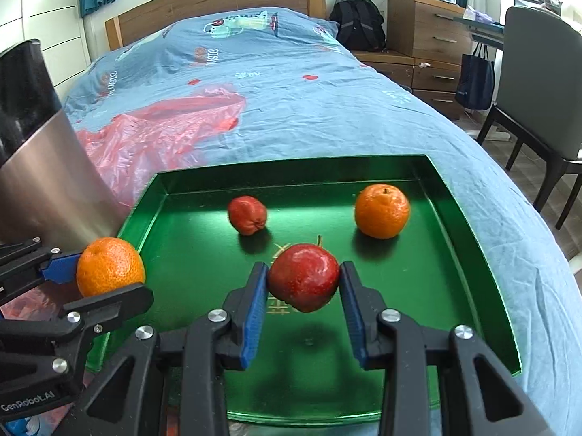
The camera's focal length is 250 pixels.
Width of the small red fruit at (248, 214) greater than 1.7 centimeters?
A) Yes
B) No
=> A) Yes
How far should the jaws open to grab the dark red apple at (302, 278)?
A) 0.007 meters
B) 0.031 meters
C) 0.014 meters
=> B) 0.031 meters
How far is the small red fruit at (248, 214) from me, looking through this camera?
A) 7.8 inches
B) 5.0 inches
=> A) 7.8 inches
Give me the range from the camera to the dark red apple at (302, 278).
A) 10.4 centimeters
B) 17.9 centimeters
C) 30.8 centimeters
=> A) 10.4 centimeters
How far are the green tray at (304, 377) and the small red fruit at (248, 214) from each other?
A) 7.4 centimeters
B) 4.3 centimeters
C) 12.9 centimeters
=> C) 12.9 centimeters
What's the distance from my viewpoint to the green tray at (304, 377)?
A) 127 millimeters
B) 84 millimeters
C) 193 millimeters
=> A) 127 millimeters
